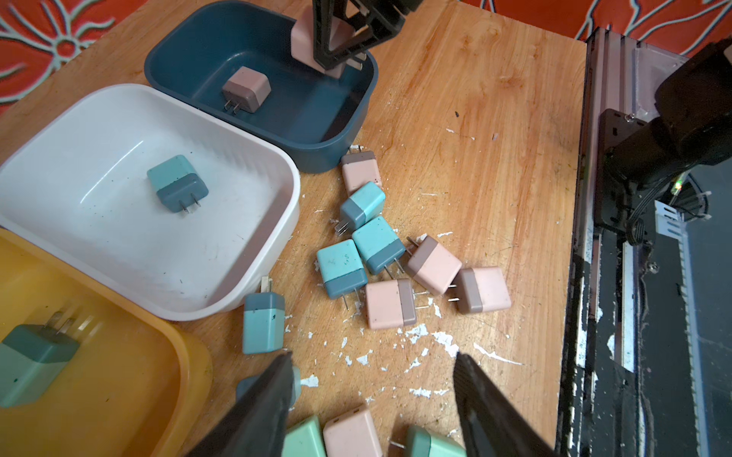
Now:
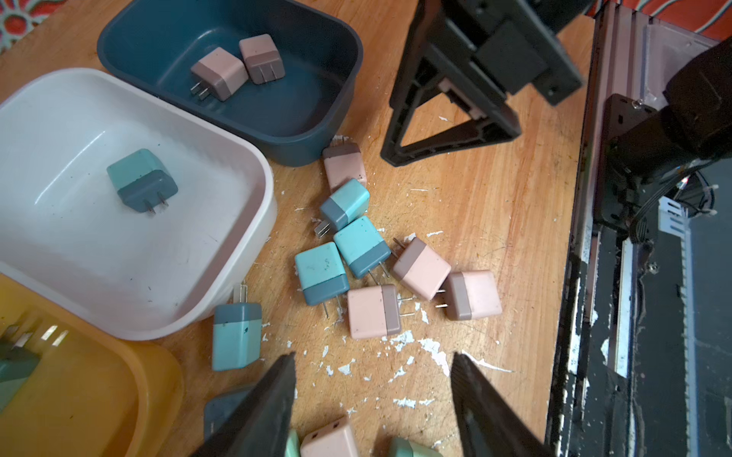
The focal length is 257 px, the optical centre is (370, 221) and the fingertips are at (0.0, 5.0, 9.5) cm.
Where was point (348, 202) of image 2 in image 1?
[366, 203]
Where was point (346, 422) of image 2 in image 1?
[366, 408]
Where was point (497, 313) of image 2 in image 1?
[507, 307]
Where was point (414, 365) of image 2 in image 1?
[428, 356]
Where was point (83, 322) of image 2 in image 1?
[133, 304]
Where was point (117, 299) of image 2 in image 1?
[153, 290]
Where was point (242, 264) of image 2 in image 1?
[270, 256]
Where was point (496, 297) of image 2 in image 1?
[505, 291]
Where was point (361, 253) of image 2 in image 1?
[378, 249]
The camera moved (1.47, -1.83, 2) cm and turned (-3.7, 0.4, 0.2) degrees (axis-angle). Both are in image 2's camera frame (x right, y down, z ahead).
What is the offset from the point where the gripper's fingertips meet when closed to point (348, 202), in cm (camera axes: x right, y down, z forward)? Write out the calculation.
Same point in image 1: (366, 203)
Lens distortion: small
Without the rotation = (366, 203) rotated by (3.7, -0.4, -0.2) degrees = (364, 186)
Parallax in x = 364 - 348 = 16 px
Pixels from centre = 364 - 370 = -6 px
Depth = (focal length * move right - pixels from centre * move ahead) / parallax = (257 * 1.47 - (-6) * 2) / 16 = (377.79 - (-12)) / 16 = 389.79 / 16 = 24.4 cm
Right of the camera ~ -2.0 cm
Down from the camera ~ -1.6 cm
Offset = (right, down, depth) - fingertips = (-2.0, -1.6, 24.4) - (0.0, 5.0, 9.5) = (-2.0, -6.6, 14.9) cm
Between the fingers? no
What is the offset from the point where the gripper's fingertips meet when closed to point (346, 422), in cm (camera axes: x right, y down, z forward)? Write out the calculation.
Same point in image 1: (366, 408)
Lens distortion: small
Without the rotation = (366, 408) rotated by (3.7, -0.4, -0.2) degrees = (365, 384)
Parallax in y = 384 - 422 = -38 px
Pixels from centre = 384 - 221 = 163 px
Depth = (focal length * move down - pixels from centre * move ahead) / parallax = (257 * (-1.83) - 163 * 2) / (-38) = (-470.31 - 326) / (-38) = -796.31 / (-38) = 21.0 cm
Right of the camera ~ -1.9 cm
Down from the camera ~ 15.5 cm
Offset = (right, down, depth) - fingertips = (-1.9, 15.5, 21.0) - (0.0, 5.0, 9.5) = (-1.9, 10.5, 11.5) cm
Between the fingers? no
